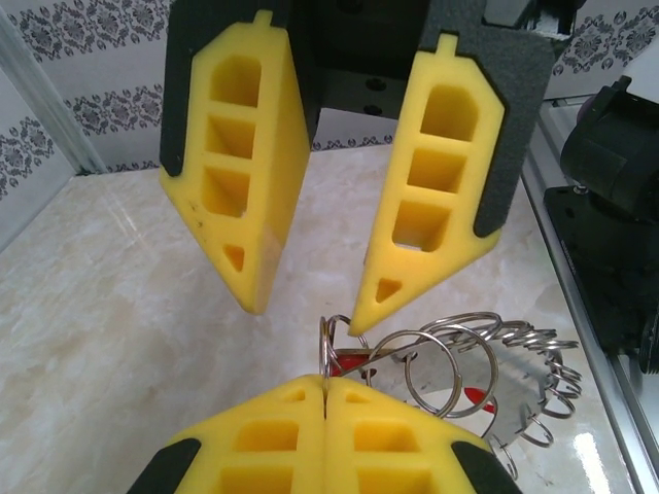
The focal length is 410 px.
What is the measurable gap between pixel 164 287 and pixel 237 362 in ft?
0.489

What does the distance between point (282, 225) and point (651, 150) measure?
0.891ft

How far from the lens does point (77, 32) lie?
2.001 feet

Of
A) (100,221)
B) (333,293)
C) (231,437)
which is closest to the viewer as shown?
(231,437)

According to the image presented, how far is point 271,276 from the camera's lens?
0.105 meters

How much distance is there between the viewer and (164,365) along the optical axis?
378mm

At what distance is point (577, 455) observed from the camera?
0.261 metres

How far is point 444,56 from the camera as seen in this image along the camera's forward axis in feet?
0.263

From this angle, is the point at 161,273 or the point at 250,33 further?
the point at 161,273

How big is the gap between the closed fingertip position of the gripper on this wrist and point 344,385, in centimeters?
1.1

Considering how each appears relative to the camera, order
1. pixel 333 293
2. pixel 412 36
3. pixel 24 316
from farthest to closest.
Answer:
1. pixel 24 316
2. pixel 333 293
3. pixel 412 36

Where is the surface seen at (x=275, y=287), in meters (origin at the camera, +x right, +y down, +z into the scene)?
(-0.049, 0.039, 0.423)

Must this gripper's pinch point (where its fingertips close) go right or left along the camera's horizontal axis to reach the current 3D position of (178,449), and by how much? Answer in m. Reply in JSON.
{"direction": "left", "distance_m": 0.023}

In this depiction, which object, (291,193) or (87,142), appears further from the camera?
(87,142)

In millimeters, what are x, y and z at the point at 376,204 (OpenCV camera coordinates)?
(65, -55, 488)

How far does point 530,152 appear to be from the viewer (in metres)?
0.500

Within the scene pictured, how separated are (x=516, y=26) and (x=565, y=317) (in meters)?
0.319

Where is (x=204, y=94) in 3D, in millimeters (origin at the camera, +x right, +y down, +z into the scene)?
(-25, -34, 87)

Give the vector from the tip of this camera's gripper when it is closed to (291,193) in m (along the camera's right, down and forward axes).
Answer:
(-0.009, -0.050, 0.021)

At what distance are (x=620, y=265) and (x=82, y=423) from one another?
47.8cm

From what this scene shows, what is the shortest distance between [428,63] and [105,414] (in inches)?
15.34

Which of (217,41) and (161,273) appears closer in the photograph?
(217,41)

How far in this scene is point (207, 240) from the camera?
0.091 metres

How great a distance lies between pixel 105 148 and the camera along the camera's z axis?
29.69 inches

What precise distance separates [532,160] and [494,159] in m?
0.472

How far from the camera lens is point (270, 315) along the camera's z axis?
397mm

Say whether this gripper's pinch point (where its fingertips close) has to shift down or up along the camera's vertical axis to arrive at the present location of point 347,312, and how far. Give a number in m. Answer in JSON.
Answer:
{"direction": "down", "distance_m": 0.024}
